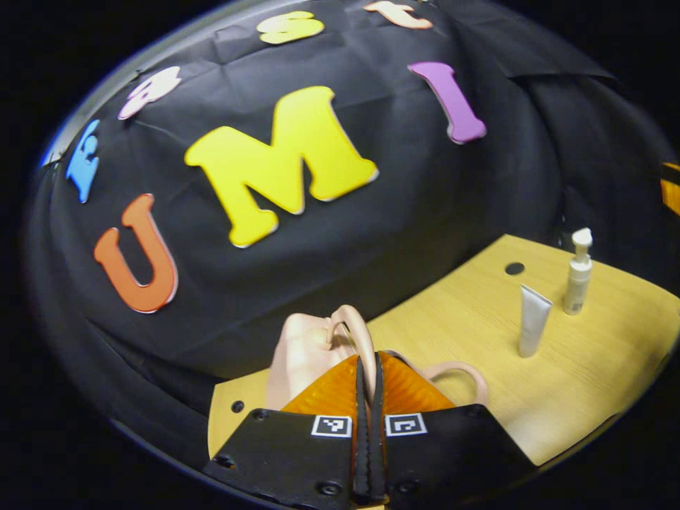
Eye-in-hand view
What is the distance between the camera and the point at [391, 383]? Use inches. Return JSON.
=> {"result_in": 3.6}
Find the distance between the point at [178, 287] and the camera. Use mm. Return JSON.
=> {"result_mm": 445}
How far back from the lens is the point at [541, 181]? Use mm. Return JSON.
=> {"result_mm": 486}
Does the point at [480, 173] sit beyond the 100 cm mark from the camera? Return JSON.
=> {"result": false}
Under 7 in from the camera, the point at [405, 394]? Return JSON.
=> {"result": true}
